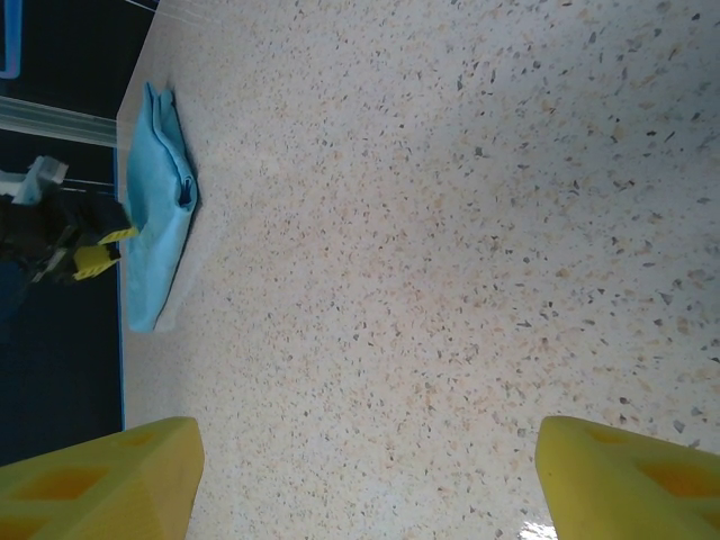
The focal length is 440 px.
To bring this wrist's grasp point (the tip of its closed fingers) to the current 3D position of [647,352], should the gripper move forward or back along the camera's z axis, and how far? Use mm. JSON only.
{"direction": "forward", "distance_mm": 31}

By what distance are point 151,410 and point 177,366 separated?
0.435ft

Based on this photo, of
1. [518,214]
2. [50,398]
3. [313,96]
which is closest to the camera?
[518,214]

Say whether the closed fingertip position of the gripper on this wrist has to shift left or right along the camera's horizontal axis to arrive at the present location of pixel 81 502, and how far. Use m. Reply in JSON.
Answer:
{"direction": "left", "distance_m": 0.040}

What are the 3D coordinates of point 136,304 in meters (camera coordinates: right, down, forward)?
(-0.268, 0.036, 0.522)

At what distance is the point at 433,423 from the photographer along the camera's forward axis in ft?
0.612

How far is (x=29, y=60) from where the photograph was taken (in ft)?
2.184

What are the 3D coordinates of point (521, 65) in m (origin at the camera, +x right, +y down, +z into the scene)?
(0.057, -0.075, 0.157)

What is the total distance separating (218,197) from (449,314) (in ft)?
0.894

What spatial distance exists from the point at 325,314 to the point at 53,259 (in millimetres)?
357

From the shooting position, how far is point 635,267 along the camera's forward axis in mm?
127

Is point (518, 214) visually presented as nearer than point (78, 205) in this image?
Yes

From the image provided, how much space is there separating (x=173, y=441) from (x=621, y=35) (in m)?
0.160

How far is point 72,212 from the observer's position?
44.1cm

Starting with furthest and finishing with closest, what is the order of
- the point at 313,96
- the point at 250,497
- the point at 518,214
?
the point at 250,497
the point at 313,96
the point at 518,214

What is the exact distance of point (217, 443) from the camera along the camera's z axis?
37.7 cm

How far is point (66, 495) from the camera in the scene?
0.069 meters

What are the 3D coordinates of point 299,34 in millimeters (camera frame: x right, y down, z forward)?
(-40, -154, 280)

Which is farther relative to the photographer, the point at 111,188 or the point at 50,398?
the point at 111,188

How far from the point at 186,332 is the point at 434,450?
1.109 feet

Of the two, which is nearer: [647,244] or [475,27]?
[647,244]

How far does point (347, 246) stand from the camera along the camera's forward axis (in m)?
0.237

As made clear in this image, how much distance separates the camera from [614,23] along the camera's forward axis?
13.2 cm

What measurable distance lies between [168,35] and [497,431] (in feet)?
1.899

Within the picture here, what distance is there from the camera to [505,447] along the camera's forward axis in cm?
15.9

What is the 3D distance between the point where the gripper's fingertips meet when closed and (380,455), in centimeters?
13.1

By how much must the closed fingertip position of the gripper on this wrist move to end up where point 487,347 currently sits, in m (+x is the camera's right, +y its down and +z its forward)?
(0.046, -0.007, 0.073)
